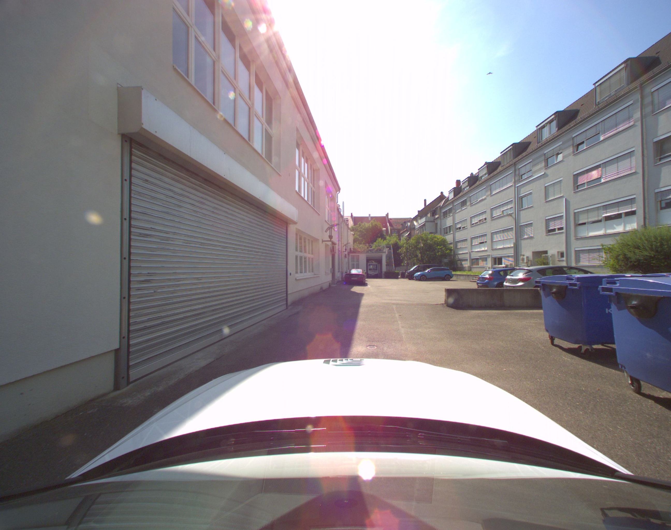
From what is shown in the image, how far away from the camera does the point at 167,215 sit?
3948mm

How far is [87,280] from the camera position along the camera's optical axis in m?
2.81

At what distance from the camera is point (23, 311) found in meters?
2.29

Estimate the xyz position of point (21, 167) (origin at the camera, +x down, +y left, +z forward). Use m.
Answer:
(-0.88, 2.93, 2.31)

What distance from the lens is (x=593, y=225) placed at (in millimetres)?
19067

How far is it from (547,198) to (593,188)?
14.4 feet

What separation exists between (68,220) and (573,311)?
6902 millimetres

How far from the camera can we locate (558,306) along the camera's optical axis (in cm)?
436

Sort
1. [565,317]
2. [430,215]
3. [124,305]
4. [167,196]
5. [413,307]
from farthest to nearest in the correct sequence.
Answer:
1. [430,215]
2. [413,307]
3. [565,317]
4. [167,196]
5. [124,305]

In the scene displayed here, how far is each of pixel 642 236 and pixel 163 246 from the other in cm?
1873

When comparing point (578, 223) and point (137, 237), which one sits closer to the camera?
point (137, 237)

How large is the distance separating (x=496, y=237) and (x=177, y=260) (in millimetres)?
35127

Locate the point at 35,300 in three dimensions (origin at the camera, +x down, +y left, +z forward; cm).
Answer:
(34, 288, 237)

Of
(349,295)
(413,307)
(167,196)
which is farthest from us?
(349,295)

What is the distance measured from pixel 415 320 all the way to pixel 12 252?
7034 millimetres

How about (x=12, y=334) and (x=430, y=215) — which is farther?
(x=430, y=215)

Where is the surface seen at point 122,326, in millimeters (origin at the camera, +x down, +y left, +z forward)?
(791, 2779, 3203)

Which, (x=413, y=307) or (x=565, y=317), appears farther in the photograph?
(x=413, y=307)

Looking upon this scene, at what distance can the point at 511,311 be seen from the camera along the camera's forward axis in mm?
7816

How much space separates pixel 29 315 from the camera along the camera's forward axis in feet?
7.64

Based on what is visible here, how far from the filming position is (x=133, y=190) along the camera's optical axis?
3.33 metres

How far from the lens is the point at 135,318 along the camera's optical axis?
338 cm

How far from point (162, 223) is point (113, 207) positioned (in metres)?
0.74
